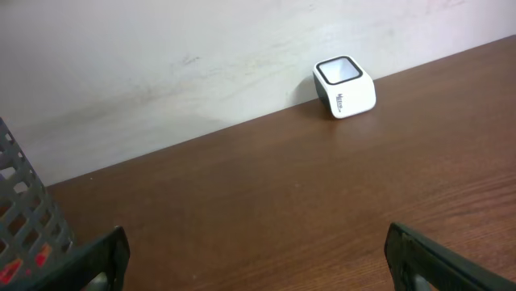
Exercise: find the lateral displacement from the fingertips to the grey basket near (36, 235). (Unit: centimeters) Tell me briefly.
24.8 centimetres to the left.
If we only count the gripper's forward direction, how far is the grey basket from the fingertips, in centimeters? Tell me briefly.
Still 14.5 centimetres.
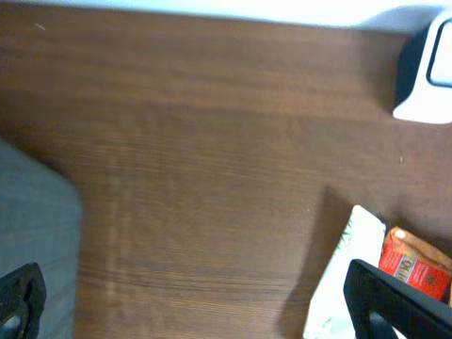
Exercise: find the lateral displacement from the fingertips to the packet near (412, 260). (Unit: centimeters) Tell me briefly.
28.3 centimetres to the right.
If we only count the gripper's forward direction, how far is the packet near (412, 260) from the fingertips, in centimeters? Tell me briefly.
Still 23.5 centimetres.
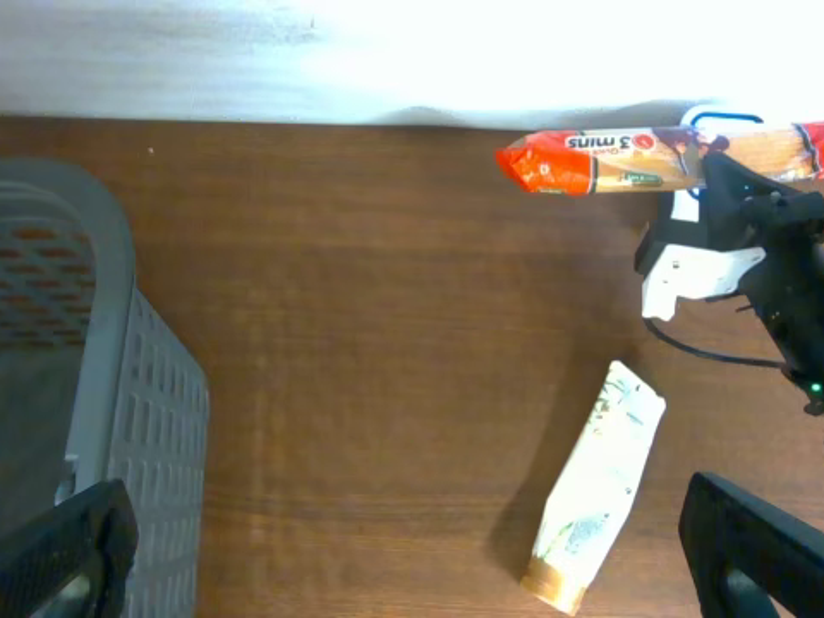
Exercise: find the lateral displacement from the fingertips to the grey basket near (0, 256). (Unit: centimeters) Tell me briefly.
26.2 centimetres to the left.
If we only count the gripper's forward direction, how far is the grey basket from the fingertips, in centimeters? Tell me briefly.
Still 25.9 centimetres.
